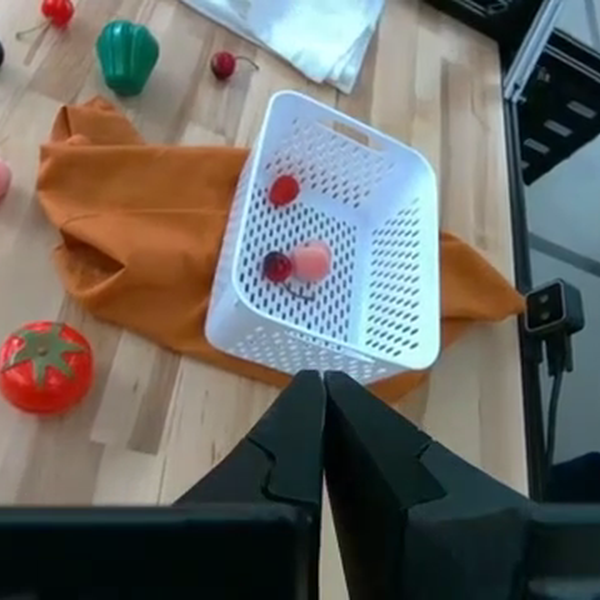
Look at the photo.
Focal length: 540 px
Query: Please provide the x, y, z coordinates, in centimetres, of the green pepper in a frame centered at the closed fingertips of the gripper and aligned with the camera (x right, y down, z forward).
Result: [-13.1, -22.3, 31.8]
